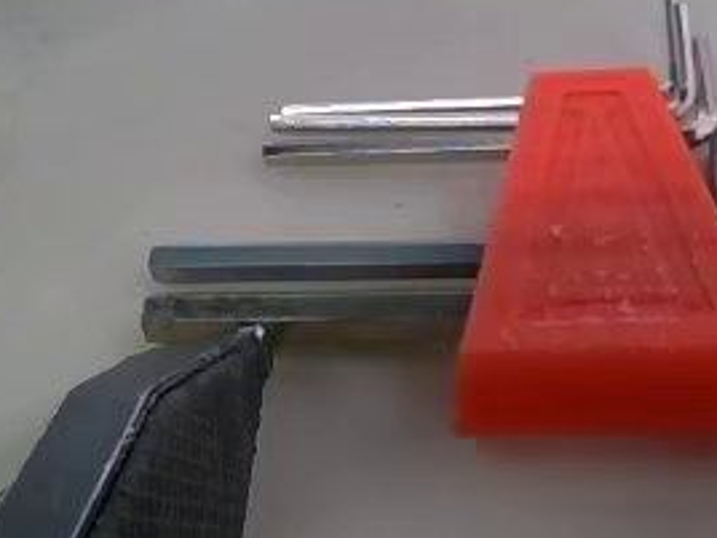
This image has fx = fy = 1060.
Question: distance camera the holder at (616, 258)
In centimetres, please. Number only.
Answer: 9.7

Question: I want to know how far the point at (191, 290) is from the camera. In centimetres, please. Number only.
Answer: 11.5

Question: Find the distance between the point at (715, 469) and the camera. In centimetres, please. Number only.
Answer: 9.6

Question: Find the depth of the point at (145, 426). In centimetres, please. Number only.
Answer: 7.7

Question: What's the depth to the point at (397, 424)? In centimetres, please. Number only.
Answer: 10.3

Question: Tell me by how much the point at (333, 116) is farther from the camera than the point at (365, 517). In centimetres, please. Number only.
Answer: 3.4

